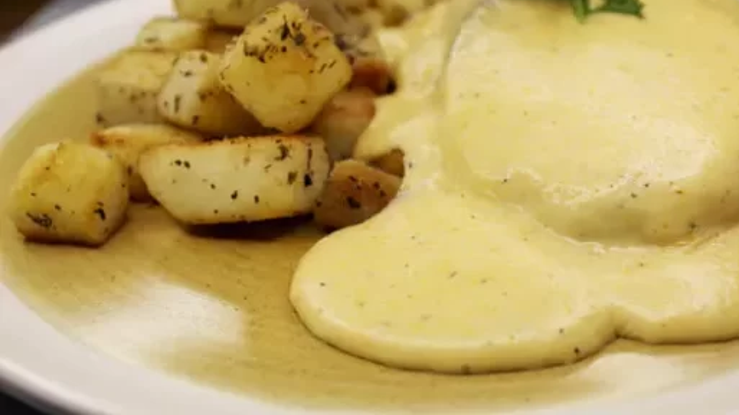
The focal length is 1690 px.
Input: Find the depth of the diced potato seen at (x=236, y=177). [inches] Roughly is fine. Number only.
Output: 15
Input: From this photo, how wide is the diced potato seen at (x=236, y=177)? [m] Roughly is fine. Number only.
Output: 0.02
